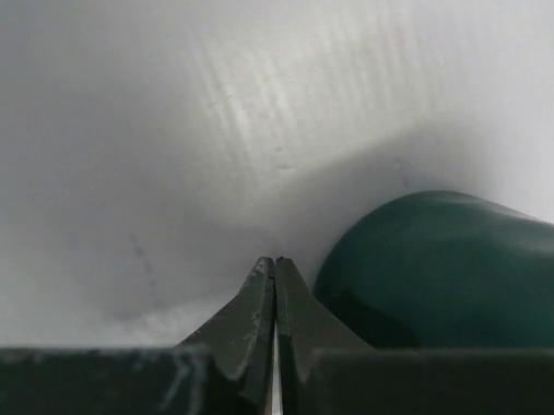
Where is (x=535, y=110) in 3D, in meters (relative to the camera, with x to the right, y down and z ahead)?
(0.092, -0.034, 0.161)

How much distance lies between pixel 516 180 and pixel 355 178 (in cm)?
6.5

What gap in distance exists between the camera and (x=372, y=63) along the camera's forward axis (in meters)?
0.14

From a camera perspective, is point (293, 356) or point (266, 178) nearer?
point (293, 356)

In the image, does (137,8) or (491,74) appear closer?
(137,8)

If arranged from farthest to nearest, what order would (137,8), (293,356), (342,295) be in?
(342,295)
(137,8)
(293,356)

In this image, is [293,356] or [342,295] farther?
[342,295]

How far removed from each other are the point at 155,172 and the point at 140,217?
0.01m

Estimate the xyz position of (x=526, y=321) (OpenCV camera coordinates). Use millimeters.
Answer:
(51, 24, 93)

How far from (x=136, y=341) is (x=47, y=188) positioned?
5.4cm

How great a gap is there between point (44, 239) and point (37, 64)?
1.82 inches

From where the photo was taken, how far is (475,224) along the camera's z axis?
12.5cm

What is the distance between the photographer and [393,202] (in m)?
0.15

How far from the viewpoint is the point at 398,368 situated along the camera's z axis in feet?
0.10

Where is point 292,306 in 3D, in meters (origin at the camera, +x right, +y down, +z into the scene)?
(0.003, 0.021, 0.097)

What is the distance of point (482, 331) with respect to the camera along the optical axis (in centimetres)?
9.9

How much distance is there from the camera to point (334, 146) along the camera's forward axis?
144 mm

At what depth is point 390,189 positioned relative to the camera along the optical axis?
15.4 centimetres

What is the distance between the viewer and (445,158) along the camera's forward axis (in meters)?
0.16

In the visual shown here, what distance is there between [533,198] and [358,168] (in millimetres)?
76

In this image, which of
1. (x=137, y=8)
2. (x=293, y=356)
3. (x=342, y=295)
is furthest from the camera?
(x=342, y=295)

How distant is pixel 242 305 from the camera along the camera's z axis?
0.322 ft

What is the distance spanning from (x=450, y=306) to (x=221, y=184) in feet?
0.23
